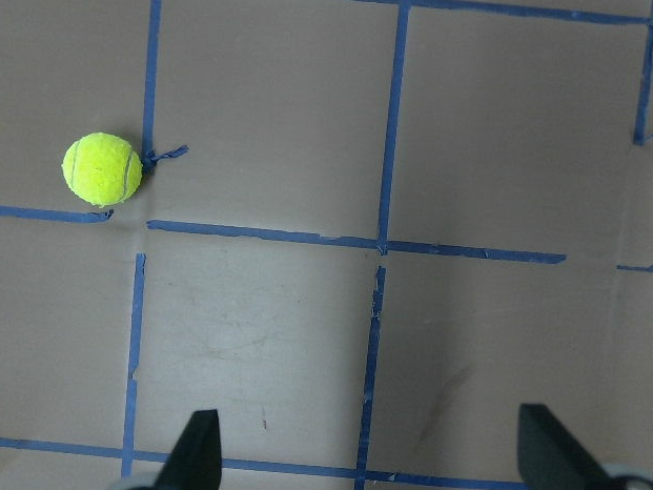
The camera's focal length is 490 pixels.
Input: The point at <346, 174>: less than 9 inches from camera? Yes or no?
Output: no
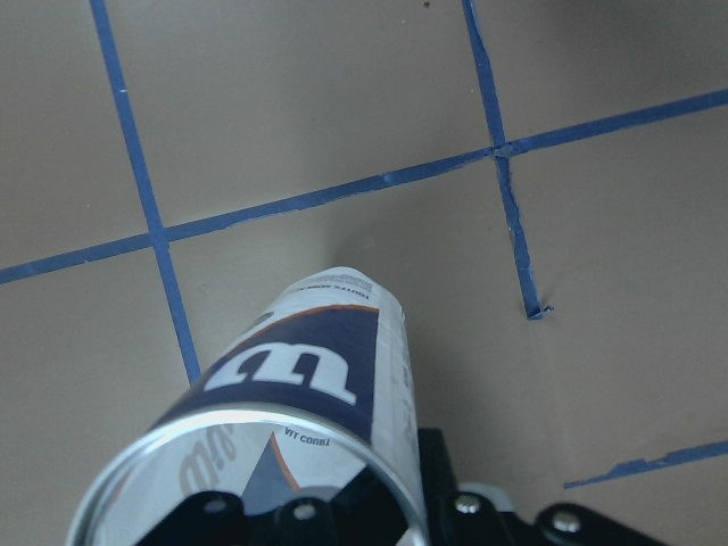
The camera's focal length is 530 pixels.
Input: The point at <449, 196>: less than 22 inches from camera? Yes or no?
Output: yes
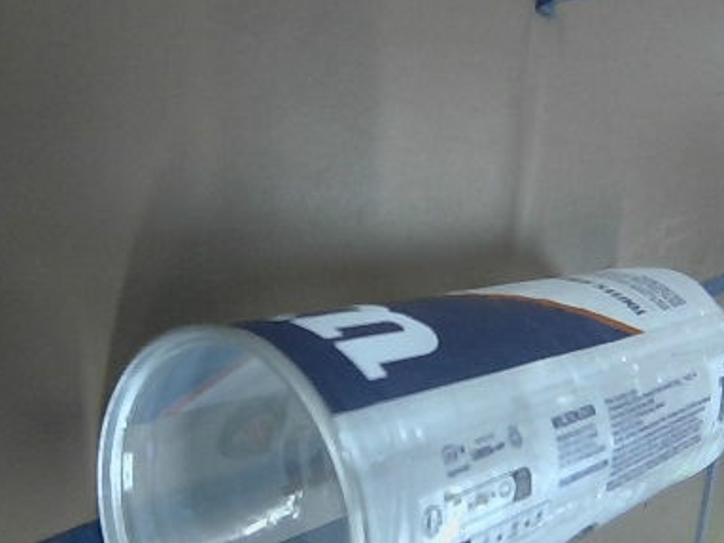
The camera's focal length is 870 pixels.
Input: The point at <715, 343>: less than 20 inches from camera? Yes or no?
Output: yes
